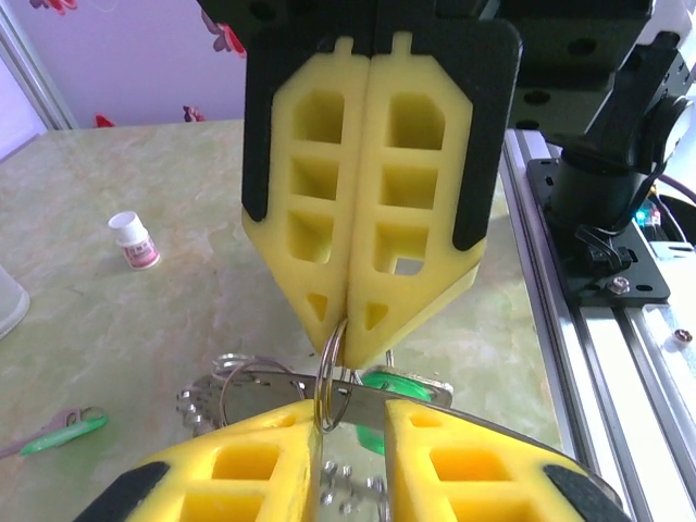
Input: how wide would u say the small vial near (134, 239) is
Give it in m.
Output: 0.027 m
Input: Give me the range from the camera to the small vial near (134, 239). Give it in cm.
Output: 38.7 cm
